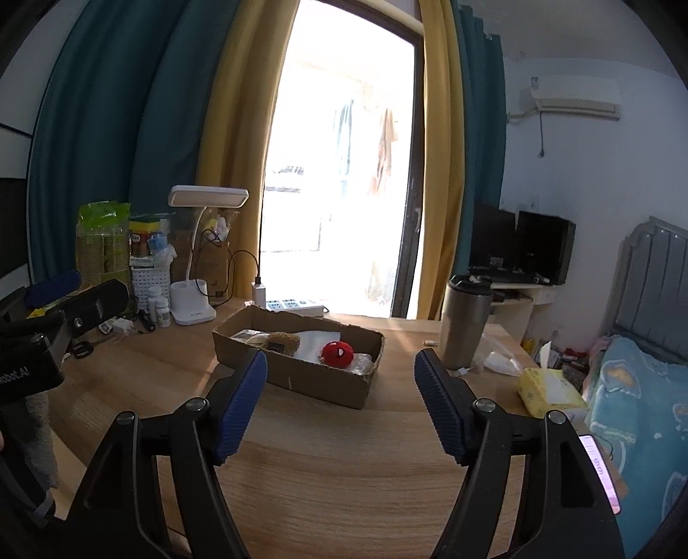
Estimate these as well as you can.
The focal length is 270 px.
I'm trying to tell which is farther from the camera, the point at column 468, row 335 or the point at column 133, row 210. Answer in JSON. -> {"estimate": "point at column 133, row 210"}
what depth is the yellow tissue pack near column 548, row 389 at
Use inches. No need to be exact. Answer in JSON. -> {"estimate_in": 11}
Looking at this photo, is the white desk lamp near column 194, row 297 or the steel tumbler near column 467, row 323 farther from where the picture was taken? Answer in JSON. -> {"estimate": "white desk lamp"}
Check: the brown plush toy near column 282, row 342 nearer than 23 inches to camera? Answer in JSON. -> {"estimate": true}
